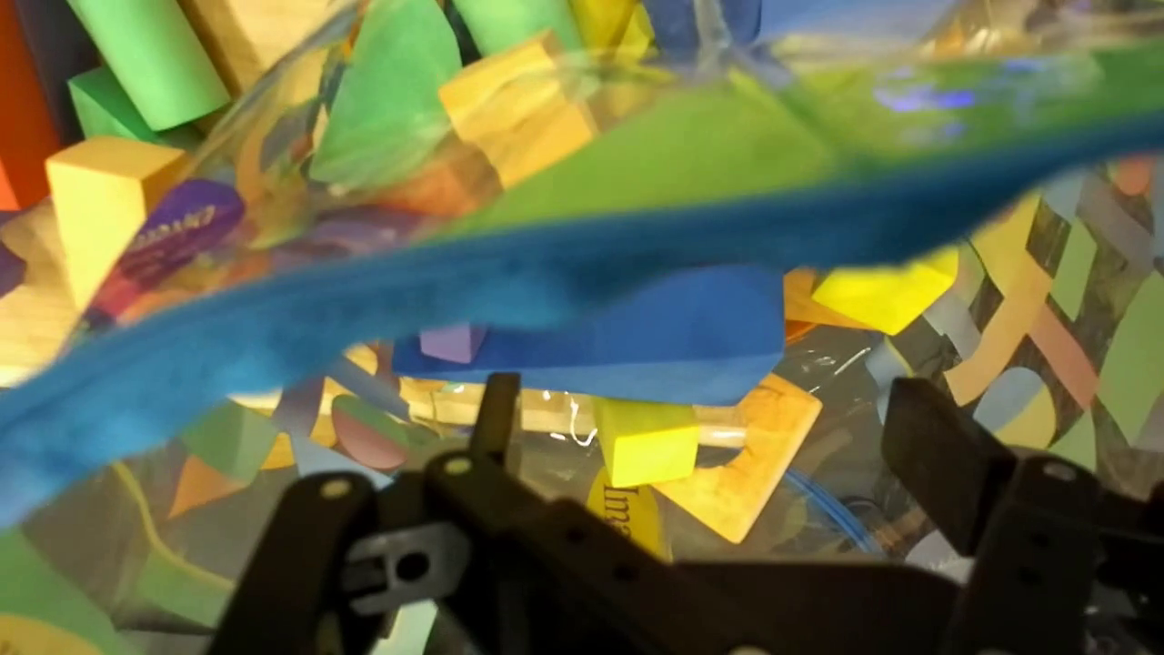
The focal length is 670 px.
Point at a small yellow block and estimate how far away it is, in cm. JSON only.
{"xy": [883, 297], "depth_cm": 25.0}
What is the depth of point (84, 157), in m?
0.270
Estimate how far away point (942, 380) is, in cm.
27.5
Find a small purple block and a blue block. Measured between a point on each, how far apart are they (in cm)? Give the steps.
Small purple block: at (450, 344), depth ≈ 25.1 cm
Blue block: at (680, 347), depth ≈ 23.3 cm
Difference across the image ≈ 8.4 cm
Depth difference = 25.1 - 23.3 = 1.8 cm
Straight-line distance = sqrt(difference across the image^2 + depth difference^2) = sqrt(8.4^2 + 1.8^2) = 8.6 cm
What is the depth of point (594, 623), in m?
0.079
